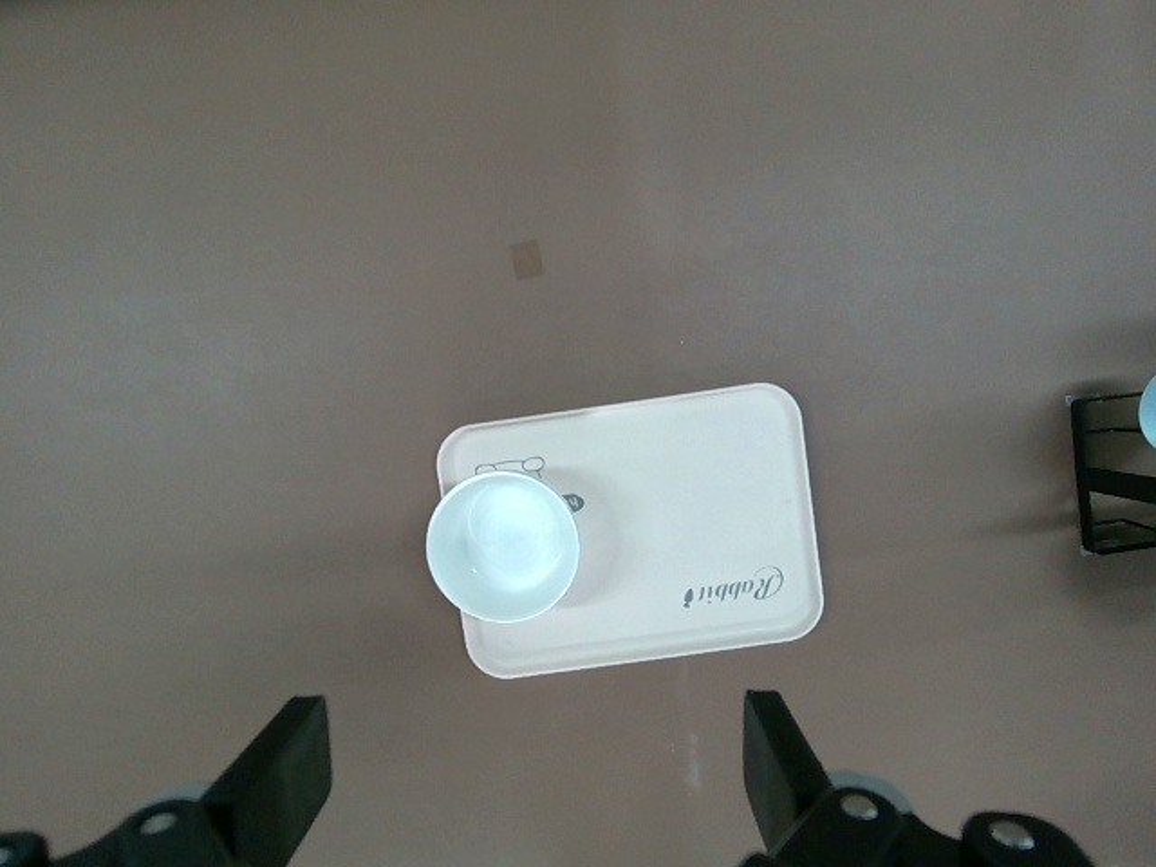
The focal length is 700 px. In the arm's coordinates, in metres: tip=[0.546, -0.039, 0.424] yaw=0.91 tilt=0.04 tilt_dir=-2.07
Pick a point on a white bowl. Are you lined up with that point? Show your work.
White bowl: at (503, 546)
Going straight down, the gripper lands at: (594, 467)
Error right in the picture ≈ -0.076 m
Error up in the picture ≈ -0.063 m
Picture right, in the arm's axes = (cos(yaw), sin(yaw)) = (cos(0.91), sin(0.91)) = (0.614, 0.790)
Picture up, in the arm's axes = (-sin(yaw), cos(yaw)) = (-0.790, 0.614)
Move = error right * picture right + error up * picture up = -0.076 * (0.614, 0.790) + (-0.063) * (-0.790, 0.614) = (0.003, -0.099) m
New position = tip + move = (0.546, -0.039) + (0.003, -0.099) = (0.549, -0.138) m
Length of the move = sqrt(0.003^2 + (-0.099)^2) = 0.099 m
Lined up (within 0.02 m)? 0.099 >= 0.02, so no
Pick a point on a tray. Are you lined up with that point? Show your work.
Tray: at (689, 486)
Going straight down, the gripper lands at: (594, 467)
Error right in the picture ≈ 0.079 m
Error up in the picture ≈ -0.018 m
Picture right, in the arm's axes = (cos(yaw), sin(yaw)) = (cos(0.91), sin(0.91)) = (0.614, 0.790)
Picture up, in the arm's axes = (-sin(yaw), cos(yaw)) = (-0.790, 0.614)
Move = error right * picture right + error up * picture up = 0.079 * (0.614, 0.790) + (-0.018) * (-0.790, 0.614) = (0.063, 0.051) m
New position = tip + move = (0.546, -0.039) + (0.063, 0.051) = (0.609, 0.012) m
Length of the move = sqrt(0.063^2 + 0.051^2) = 0.081 m
Lined up (within 0.02 m)? 0.081 >= 0.02, so no
